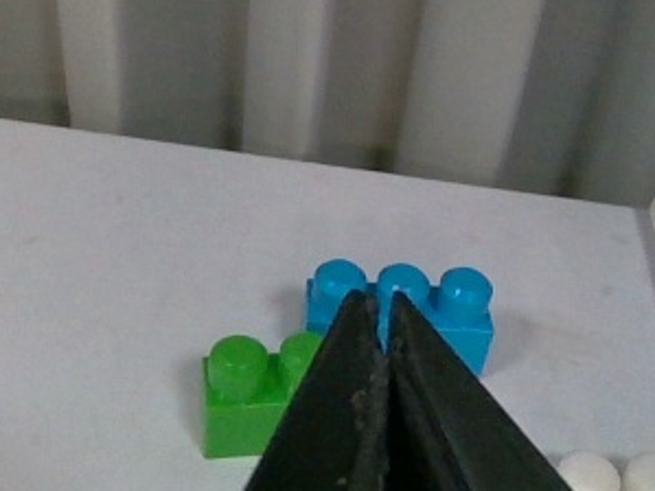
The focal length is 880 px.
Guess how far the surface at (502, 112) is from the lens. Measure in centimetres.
62.2
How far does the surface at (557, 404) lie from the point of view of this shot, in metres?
0.480
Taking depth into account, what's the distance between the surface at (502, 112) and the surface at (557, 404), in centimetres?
22.7
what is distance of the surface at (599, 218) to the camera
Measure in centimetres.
62.1
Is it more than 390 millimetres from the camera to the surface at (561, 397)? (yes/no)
yes
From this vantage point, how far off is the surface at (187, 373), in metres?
0.467
